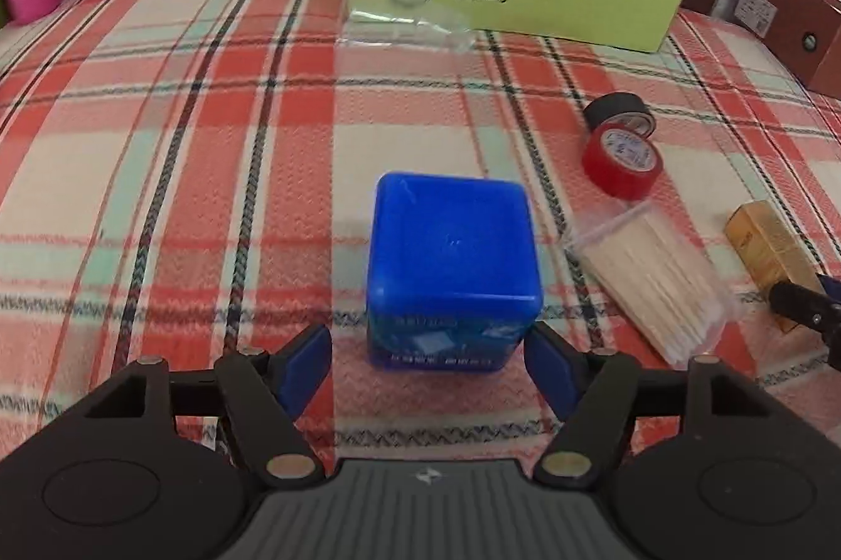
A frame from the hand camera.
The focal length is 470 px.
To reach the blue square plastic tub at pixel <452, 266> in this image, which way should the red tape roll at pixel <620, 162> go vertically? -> Down.
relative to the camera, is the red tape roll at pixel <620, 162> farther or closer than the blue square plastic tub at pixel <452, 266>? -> Farther.
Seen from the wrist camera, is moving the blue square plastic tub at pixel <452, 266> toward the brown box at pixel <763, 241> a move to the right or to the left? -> Right.
